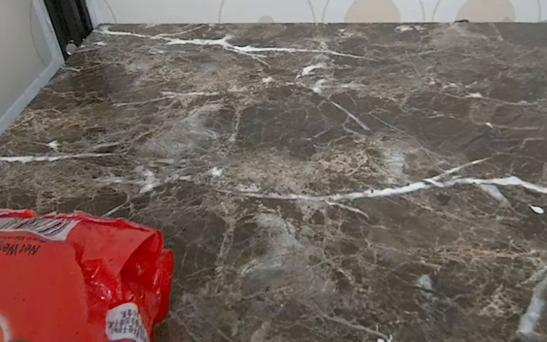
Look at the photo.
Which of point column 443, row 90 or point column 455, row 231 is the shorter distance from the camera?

Point column 455, row 231

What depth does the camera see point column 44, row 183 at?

About 30.9 cm

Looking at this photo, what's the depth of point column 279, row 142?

About 32.1 cm

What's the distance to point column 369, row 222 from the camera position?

About 26.9 cm

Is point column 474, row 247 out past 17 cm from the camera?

Yep

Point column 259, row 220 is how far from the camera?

About 27.7 cm

